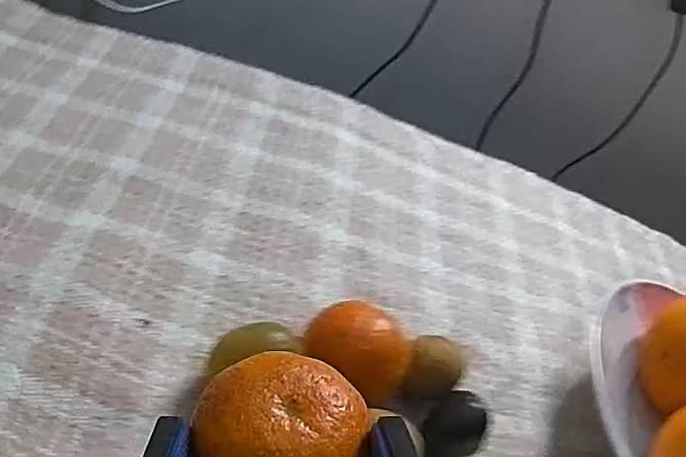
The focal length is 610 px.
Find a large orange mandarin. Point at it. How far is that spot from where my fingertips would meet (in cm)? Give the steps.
Where the fingertips would meet: pixel (280, 435), depth: about 13.1 cm
Large orange mandarin: pixel (279, 430), depth: about 11.2 cm
Ahead = object depth - fingertip depth = 11.2 - 13.1 = -1.9 cm
Right of the fingertips: about 0.0 cm
Down from the fingertips: about -0.6 cm
Total distance = sqrt(ahead^2 + right^2 + down^2) = sqrt((-1.9)^2 + 0.0^2 + (-0.6)^2) = 2.0 cm
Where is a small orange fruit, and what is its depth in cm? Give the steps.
Pixel: (355, 336)
Edge pixels: (320, 312), (402, 378)
Span in pixels = sqrt((402 - 320)^2 + (378 - 312)^2) = 105 px
True span: about 3.5 cm
Depth = focal length * true span / span in pixels = 610 * 3.5 / 105 = 20.3 cm
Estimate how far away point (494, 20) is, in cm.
43.1
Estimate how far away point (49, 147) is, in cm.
24.3
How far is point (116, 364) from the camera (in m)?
0.18
